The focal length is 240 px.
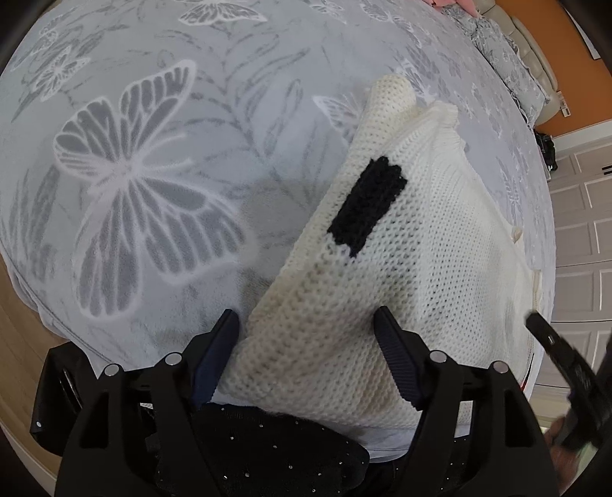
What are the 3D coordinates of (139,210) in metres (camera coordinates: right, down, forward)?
(-0.082, -0.019, 0.095)

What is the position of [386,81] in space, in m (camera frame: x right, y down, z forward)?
(0.060, -0.122, 0.132)

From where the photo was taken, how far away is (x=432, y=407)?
0.048m

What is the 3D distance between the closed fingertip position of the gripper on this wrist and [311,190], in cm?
6.8

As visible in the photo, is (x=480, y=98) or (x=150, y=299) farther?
(x=480, y=98)

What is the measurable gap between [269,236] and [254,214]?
14 millimetres

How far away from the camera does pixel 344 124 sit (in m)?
0.149

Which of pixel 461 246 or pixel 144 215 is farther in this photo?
pixel 461 246

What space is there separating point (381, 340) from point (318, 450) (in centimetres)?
8.0

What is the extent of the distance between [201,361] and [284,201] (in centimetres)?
8.9

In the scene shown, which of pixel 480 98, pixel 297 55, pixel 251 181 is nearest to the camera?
pixel 251 181

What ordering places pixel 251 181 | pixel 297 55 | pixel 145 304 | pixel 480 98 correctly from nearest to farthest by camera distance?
pixel 145 304
pixel 251 181
pixel 297 55
pixel 480 98

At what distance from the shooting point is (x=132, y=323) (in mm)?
88

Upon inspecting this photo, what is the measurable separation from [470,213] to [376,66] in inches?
6.77

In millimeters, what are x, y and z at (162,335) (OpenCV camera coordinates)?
(-69, 42, 94)

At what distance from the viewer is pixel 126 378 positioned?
0.056 metres

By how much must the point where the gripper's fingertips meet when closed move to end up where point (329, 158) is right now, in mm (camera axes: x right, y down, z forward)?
(16, -92, 10)

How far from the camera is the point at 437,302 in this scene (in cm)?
13.4

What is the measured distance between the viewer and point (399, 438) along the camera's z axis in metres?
0.142

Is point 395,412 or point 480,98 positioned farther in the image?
point 480,98

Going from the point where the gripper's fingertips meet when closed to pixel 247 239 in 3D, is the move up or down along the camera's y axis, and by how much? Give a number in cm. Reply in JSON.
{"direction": "up", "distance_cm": 3.9}

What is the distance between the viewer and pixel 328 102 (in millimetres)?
147

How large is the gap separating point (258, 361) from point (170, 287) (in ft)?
0.178

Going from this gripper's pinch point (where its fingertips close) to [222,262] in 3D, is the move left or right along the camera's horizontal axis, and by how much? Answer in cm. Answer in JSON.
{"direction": "left", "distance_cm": 4.0}

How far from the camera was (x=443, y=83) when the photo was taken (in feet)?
0.795

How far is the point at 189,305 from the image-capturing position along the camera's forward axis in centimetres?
10.1

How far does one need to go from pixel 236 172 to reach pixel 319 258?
6.5cm
